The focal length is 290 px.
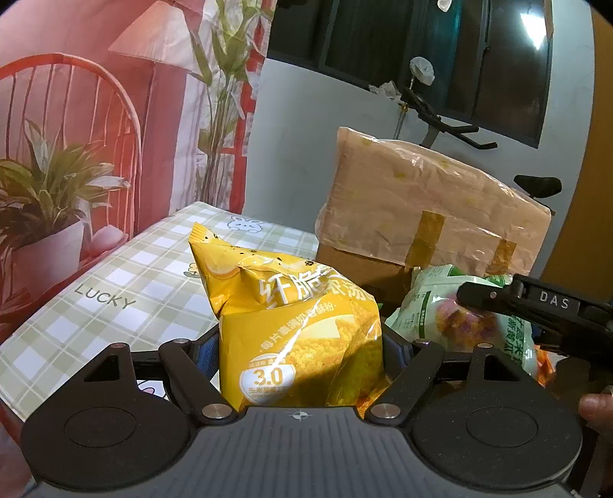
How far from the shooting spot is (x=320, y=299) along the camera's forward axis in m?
0.112

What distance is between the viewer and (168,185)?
0.557 m

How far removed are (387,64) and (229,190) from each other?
1502 mm

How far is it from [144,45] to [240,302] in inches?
18.79

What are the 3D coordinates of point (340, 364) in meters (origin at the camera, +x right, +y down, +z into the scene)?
(0.015, 0.041, 0.104)

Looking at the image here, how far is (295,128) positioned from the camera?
1.259 m

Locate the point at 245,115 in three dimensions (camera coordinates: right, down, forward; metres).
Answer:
(-0.170, -0.432, 0.781)

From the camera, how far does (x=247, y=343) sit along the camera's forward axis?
0.334 ft

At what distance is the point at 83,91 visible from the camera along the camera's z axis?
0.255 m

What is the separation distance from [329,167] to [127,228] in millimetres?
1214

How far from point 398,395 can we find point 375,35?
79.64 inches

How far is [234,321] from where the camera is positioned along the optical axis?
107mm

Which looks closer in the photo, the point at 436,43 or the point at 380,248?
the point at 380,248

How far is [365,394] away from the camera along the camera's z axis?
106mm

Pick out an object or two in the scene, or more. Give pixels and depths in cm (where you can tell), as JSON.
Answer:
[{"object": "yellow bag", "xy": [302, 337], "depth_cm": 10.2}, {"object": "dark window", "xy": [534, 32]}]

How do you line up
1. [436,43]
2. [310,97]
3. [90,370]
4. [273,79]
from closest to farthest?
[90,370] < [273,79] < [310,97] < [436,43]

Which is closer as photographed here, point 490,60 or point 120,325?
point 120,325

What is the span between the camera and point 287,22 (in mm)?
1097
